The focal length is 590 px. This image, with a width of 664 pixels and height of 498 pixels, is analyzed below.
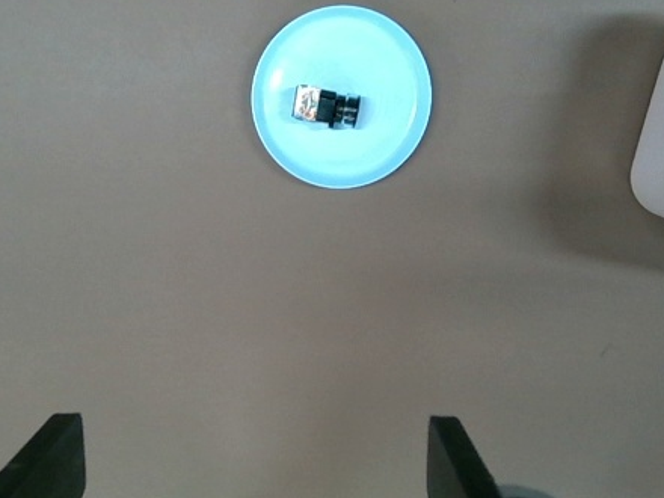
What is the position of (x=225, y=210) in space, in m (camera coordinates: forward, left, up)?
(0.645, 0.119, 0.043)

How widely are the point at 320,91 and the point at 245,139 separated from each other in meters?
0.100

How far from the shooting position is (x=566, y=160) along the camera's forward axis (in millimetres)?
639

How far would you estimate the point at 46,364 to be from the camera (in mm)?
685

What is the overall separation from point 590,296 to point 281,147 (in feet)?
1.255

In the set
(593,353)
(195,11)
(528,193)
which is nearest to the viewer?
(195,11)

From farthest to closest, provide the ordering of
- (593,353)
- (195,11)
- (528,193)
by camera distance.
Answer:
(593,353), (528,193), (195,11)

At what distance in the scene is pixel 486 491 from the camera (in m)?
0.121

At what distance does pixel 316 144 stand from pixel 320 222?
8.7 cm

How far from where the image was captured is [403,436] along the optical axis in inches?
28.00

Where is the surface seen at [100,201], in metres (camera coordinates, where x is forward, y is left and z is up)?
(0.641, 0.261, 0.053)

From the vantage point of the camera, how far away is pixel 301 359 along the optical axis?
2.254ft

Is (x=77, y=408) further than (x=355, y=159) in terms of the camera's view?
Yes

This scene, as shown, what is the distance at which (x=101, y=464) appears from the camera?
2.349 ft

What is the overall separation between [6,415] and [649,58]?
0.837m

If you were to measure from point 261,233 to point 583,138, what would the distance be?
1.181ft

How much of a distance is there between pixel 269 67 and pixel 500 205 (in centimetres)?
29.0

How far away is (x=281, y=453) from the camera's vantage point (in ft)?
2.344

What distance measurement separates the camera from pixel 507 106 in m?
0.625

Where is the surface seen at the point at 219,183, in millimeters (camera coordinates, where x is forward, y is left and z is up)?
(639, 125, 73)

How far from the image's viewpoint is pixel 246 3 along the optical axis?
23.46 inches

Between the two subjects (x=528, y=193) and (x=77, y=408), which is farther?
(x=77, y=408)

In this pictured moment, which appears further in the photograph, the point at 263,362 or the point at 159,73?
the point at 263,362
